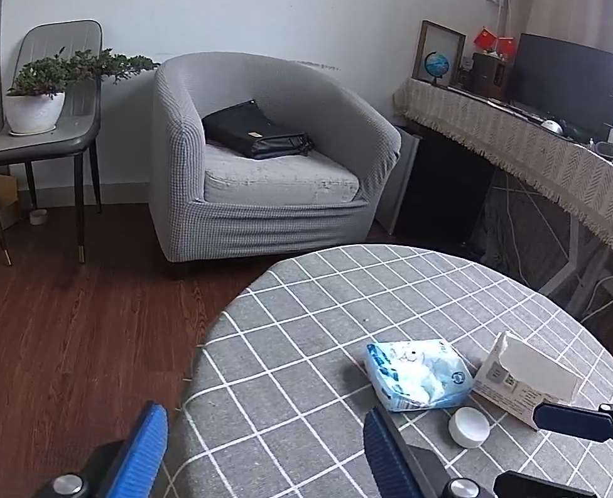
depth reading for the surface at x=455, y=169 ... 1.58 m
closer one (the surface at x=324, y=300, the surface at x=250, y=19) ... The surface at x=324, y=300
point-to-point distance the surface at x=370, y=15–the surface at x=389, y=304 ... 1.53 m
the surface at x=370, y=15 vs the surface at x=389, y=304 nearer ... The surface at x=389, y=304
